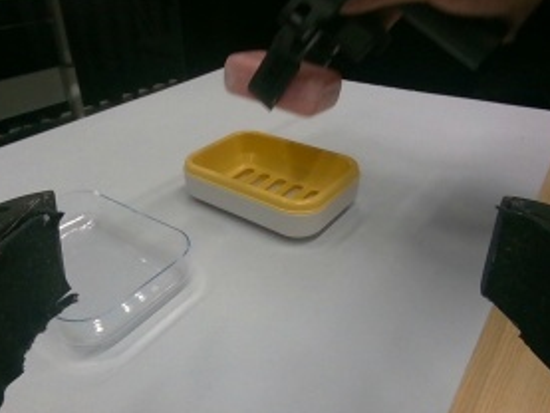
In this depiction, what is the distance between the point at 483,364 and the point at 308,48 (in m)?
0.20

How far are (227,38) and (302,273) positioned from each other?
3.687 feet

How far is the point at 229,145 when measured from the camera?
1.305ft

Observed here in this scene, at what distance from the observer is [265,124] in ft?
1.73

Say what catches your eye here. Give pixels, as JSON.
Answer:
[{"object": "yellow soap dish", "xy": [271, 183]}]

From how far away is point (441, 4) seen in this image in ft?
0.84

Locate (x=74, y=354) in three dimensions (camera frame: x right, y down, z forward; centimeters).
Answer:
(-11.2, 8.3, 23.3)

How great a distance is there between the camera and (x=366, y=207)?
0.37 m

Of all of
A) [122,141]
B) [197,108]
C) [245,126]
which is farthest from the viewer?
[197,108]

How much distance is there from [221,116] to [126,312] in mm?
360

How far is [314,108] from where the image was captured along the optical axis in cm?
30.3

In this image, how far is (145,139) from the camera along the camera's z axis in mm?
486

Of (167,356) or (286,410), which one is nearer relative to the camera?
(286,410)

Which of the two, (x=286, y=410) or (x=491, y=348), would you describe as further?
(x=491, y=348)

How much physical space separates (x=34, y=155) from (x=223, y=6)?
94.6 cm

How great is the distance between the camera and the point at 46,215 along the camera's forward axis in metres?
0.08

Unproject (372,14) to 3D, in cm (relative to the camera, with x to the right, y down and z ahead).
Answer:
(6.4, -12.7, 28.8)

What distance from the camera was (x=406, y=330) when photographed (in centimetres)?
25.7
